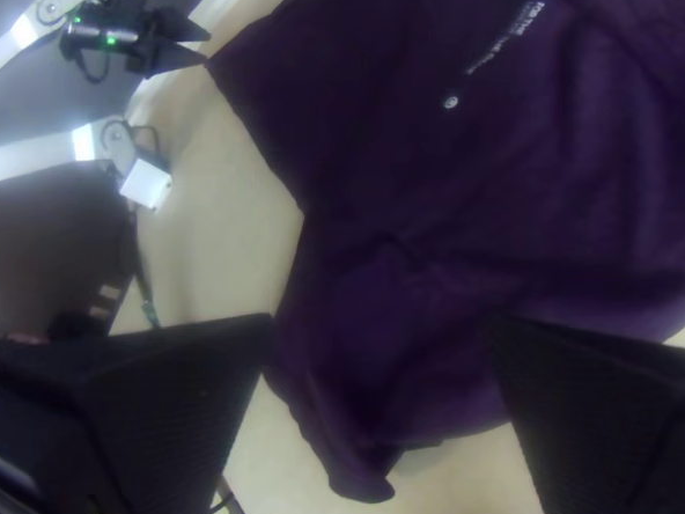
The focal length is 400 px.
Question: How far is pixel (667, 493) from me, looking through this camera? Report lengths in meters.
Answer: 0.036

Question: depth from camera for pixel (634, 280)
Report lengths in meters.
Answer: 0.140

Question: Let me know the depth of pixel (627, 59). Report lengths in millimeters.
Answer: 160

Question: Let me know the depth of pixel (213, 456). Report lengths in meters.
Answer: 0.084

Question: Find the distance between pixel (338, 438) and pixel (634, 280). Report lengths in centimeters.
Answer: 15.8

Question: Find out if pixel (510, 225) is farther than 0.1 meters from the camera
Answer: yes

